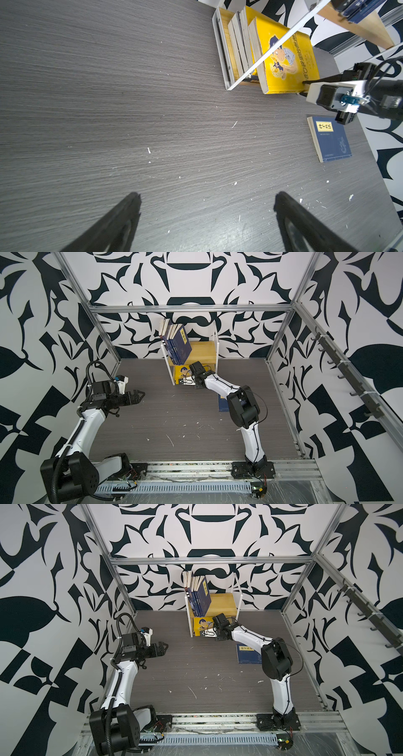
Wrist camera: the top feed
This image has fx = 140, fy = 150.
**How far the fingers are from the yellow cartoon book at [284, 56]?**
33.6 cm

